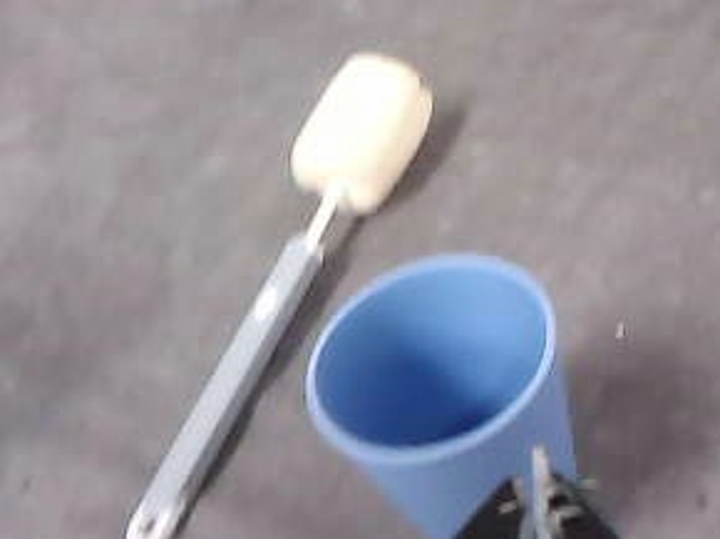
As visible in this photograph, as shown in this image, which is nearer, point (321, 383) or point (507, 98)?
point (321, 383)

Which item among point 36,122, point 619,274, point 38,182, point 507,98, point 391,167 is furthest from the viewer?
point 36,122

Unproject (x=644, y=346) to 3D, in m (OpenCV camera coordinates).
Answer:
(0.119, 0.033, 0.461)

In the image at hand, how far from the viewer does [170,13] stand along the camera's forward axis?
0.78 m

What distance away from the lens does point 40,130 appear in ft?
2.38

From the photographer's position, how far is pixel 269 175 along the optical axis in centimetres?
62.5

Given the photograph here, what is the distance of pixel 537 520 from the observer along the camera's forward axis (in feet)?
0.38

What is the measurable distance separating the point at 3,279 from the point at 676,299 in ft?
1.19

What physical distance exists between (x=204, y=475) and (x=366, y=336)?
0.477 feet

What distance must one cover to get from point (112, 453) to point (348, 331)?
186 mm

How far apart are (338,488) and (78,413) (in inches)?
5.74

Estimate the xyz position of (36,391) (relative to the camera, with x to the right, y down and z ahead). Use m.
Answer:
(-0.152, 0.059, 0.567)

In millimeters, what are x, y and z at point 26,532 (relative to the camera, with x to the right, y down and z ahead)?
(-141, 113, 508)

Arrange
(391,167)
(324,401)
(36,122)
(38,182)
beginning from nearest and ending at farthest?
1. (324,401)
2. (391,167)
3. (38,182)
4. (36,122)

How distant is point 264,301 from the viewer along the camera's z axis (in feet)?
1.77

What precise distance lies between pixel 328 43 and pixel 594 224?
248mm

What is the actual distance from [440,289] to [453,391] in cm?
5.0

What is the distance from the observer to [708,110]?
54.5 cm

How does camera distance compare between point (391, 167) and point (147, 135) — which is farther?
point (147, 135)

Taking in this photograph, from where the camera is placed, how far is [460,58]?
64.4 centimetres

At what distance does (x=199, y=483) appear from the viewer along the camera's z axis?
19.51 inches

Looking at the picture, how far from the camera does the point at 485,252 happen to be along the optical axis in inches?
20.95

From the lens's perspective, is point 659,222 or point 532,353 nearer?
point 532,353
